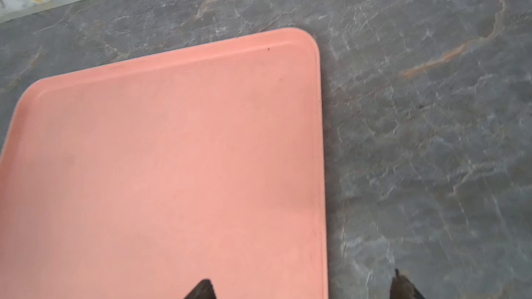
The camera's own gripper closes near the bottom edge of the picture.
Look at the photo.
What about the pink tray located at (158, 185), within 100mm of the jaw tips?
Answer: no
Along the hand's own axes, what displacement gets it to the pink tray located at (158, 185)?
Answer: left by 135mm, then down by 43mm, then forward by 137mm
